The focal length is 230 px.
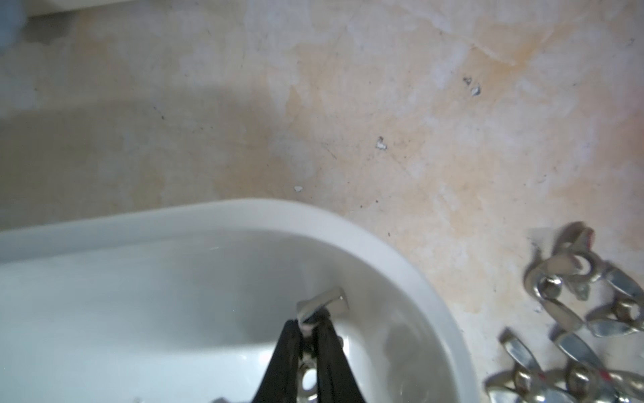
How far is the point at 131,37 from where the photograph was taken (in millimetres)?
104

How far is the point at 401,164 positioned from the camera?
11.2cm

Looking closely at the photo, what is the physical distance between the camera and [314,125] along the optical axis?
10.9cm

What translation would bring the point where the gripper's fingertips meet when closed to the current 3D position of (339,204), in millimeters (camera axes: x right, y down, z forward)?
(12, -49, 16)

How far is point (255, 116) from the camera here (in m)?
0.11

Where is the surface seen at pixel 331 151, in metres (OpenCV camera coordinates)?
(0.008, -0.023, 0.110)

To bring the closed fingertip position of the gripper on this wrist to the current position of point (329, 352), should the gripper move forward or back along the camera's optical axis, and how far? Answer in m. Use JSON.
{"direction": "back", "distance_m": 0.023}

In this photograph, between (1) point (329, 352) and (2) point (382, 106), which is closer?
(1) point (329, 352)

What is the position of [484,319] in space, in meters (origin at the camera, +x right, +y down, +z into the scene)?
(0.088, 0.057, 0.116)

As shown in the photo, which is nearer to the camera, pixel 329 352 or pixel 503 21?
pixel 329 352

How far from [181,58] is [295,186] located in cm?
7.7

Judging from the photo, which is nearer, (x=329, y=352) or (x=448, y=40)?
(x=329, y=352)

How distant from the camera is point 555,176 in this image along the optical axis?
0.379 ft

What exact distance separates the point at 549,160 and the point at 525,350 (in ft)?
0.30

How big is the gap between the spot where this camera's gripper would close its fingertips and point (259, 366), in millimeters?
40

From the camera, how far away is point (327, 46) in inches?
4.26

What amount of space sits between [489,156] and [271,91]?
113 mm

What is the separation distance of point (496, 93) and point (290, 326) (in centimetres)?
14.2

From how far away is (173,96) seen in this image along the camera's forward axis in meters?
0.11

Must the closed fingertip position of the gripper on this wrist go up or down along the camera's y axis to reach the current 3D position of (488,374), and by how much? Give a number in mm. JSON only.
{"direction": "down", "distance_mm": 34}

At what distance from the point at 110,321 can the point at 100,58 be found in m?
0.11

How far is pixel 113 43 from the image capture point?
103 millimetres

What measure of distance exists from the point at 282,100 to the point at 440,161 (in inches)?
3.26

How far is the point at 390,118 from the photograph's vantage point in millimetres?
111

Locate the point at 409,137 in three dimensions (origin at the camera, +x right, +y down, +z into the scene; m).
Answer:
(0.047, -0.030, 0.112)
